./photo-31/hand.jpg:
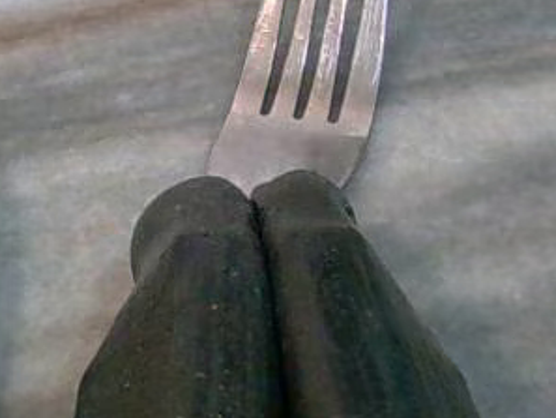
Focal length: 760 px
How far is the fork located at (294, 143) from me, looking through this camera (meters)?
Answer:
0.12 meters.
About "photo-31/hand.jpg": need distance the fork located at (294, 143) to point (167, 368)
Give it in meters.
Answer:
0.06 meters.
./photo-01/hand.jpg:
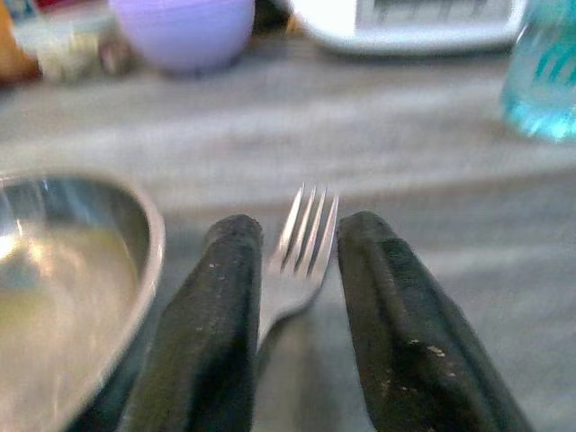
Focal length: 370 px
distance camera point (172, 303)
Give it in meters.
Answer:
0.07 meters.
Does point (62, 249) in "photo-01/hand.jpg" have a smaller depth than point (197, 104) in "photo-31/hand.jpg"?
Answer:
No.
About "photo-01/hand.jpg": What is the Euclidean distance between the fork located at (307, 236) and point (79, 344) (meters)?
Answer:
0.09 meters.
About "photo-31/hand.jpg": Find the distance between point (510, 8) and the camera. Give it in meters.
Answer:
0.13 meters.
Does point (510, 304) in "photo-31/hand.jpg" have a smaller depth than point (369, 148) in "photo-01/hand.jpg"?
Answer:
Yes.
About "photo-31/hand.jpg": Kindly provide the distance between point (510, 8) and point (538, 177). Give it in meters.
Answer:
0.03 meters.
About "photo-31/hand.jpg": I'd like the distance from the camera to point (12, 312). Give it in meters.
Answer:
0.10 meters.
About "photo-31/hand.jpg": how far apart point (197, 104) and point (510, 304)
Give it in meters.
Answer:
0.06 meters.
